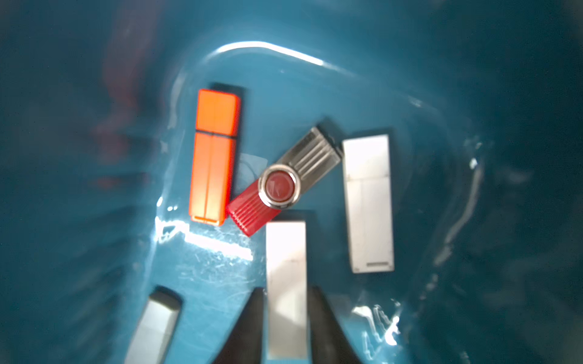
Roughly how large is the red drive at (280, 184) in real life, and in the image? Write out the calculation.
Real size ≈ 5.2 cm
Opposite edges: (236, 224), (329, 142)
Size in the image = √((329 - 236)² + (224 - 142)²) = 124 px
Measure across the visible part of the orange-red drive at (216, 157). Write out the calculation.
Real size ≈ 1.7 cm
Opposite edges: (193, 156), (233, 159)
Size in the image = √((233 - 193)² + (159 - 156)²) = 40 px
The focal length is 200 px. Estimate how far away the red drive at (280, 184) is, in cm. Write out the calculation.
Depth = focal length · real size / size in the image = 200 · 5.2 / 124 = 8.4 cm
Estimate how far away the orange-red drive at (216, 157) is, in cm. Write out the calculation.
Depth = focal length · real size / size in the image = 200 · 1.7 / 40 = 8.5 cm
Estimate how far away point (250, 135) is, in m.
0.092
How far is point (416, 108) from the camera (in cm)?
8.5
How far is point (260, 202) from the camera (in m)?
0.089
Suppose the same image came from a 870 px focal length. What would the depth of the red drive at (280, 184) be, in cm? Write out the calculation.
Depth = focal length · real size / size in the image = 870 · 5.2 / 124 = 36.5 cm
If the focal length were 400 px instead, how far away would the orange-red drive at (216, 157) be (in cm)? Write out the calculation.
Depth = focal length · real size / size in the image = 400 · 1.7 / 40 = 17.0 cm
